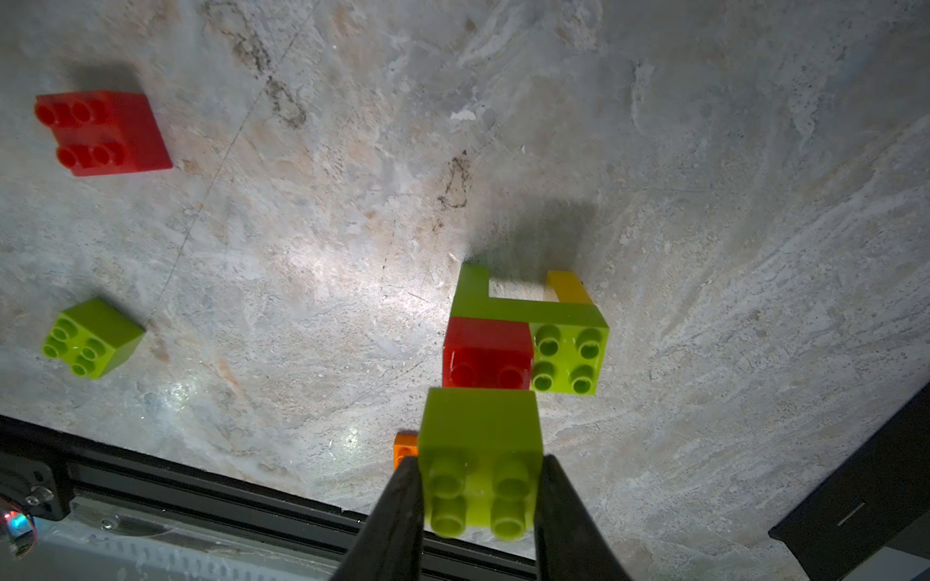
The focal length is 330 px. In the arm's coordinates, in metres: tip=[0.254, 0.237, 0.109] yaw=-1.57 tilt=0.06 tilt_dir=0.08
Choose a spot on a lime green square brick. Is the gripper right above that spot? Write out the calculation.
Lime green square brick: pixel (481, 423)
Going straight down, the gripper lands at: (476, 473)
Gap right in the picture ≈ 0.001 m
Gap up in the picture ≈ 0.020 m
Picture right, in the arm's axes = (cos(yaw), sin(yaw)) = (cos(-1.57), sin(-1.57)) = (0.001, -1.000)
Picture up, in the arm's axes = (-sin(yaw), cos(yaw)) = (1.000, 0.001)
Move = gap right × picture right + gap up × picture up = 0.001 × (0.001, -1.000) + 0.020 × (1.000, 0.001) = (0.020, -0.001) m
Goal = tip + move = (0.254, 0.237) + (0.020, -0.001) = (0.274, 0.236) m
Length of the move = √(0.020² + (-0.001)²) = 0.02002 m
Lined up (within 0.02 m)? 0.02002 ≥ 0.02, so no
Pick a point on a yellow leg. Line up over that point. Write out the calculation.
Yellow leg: pixel (566, 287)
Going straight down, the gripper lands at: (476, 473)
Gap right in the picture ≈ 0.043 m
Gap up in the picture ≈ 0.021 m
Picture right, in the arm's axes = (cos(yaw), sin(yaw)) = (cos(-1.57), sin(-1.57)) = (0.001, -1.000)
Picture up, in the arm's axes = (-sin(yaw), cos(yaw)) = (1.000, 0.001)
Move = gap right × picture right + gap up × picture up = 0.043 × (0.001, -1.000) + 0.021 × (1.000, 0.001) = (0.021, -0.043) m
Goal = tip + move = (0.254, 0.237) + (0.021, -0.043) = (0.275, 0.194) m
Length of the move = √(0.021² + (-0.043)²) = 0.048 m
Already lined up (within 0.02 m)? 0.048 ≥ 0.02, so no
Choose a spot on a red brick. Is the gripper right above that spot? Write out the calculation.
Red brick: pixel (485, 347)
Going straight down, the gripper lands at: (476, 473)
Gap right in the picture ≈ 0.002 m
Gap up in the picture ≈ 0.023 m
Picture right, in the arm's axes = (cos(yaw), sin(yaw)) = (cos(-1.57), sin(-1.57)) = (0.001, -1.000)
Picture up, in the arm's axes = (-sin(yaw), cos(yaw)) = (1.000, 0.001)
Move = gap right × picture right + gap up × picture up = 0.002 × (0.001, -1.000) + 0.023 × (1.000, 0.001) = (0.023, -0.002) m
Goal = tip + move = (0.254, 0.237) + (0.023, -0.002) = (0.277, 0.235) m
Length of the move = √(0.023² + (-0.002)²) = 0.023 m
Lined up (within 0.02 m)? 0.023 ≥ 0.02, so no
